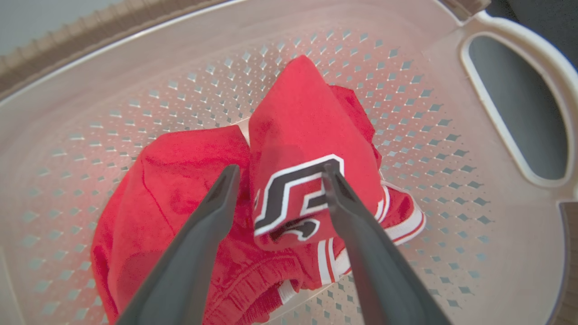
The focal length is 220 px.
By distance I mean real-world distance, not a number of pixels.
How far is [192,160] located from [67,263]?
0.332 feet

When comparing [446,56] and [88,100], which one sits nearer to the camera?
[88,100]

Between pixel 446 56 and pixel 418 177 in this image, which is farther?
pixel 418 177

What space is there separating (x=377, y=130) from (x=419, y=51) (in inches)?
3.43

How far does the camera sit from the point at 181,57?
4.83 inches

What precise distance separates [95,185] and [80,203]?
1.5 centimetres

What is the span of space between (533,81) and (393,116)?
310 millimetres

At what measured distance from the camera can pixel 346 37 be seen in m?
0.158

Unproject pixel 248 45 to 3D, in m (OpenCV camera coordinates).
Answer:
(-0.026, -0.070, 0.139)

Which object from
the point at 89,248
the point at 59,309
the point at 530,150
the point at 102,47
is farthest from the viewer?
the point at 530,150

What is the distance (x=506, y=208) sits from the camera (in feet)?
0.440

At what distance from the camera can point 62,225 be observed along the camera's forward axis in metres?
0.135

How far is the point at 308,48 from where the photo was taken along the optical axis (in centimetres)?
16.3

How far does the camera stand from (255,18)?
0.403 feet

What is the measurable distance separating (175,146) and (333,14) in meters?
0.143

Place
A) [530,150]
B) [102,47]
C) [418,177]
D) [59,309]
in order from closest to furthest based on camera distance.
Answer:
1. [102,47]
2. [59,309]
3. [418,177]
4. [530,150]

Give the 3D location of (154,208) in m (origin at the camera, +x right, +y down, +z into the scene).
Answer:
(-0.091, 0.036, 0.147)

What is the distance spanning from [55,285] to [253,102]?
18.6 centimetres

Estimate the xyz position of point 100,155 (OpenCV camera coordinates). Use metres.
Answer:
(-0.125, 0.000, 0.142)

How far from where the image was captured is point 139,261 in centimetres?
13.3

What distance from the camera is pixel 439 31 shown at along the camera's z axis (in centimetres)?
12.8

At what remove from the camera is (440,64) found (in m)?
0.137

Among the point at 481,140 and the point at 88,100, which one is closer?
the point at 88,100
